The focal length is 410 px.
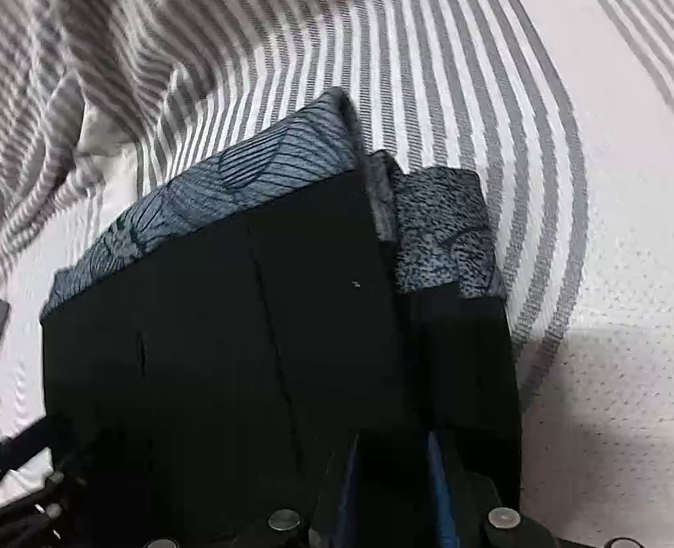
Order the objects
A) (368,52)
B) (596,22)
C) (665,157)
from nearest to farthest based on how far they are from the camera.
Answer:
(665,157), (596,22), (368,52)

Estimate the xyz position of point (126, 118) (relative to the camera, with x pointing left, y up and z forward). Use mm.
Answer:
(213, 160, 351)

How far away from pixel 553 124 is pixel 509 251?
0.075 metres

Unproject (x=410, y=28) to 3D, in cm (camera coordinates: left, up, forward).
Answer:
(-4.3, 17.1, 24.3)

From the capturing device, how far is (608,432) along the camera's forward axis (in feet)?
0.415

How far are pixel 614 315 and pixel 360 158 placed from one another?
11.7cm

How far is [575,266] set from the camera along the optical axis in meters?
0.152

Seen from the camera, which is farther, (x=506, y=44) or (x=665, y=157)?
(x=506, y=44)

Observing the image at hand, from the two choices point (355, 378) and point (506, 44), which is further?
point (506, 44)

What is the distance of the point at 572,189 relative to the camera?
16.3cm

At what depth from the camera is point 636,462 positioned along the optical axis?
0.117 meters

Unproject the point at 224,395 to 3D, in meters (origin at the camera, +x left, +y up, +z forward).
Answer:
(0.039, -0.040, 0.132)

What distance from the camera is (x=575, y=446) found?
0.431 feet

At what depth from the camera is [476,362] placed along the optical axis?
116mm

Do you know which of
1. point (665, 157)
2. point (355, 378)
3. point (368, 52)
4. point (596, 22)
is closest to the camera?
point (355, 378)

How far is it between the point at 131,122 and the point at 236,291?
0.330m

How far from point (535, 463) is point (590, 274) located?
82mm

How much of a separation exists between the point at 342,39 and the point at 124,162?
0.252 m

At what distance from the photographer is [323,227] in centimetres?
11.8

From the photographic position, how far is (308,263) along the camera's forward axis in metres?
0.119

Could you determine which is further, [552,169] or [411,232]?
[552,169]

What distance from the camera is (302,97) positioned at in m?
0.263
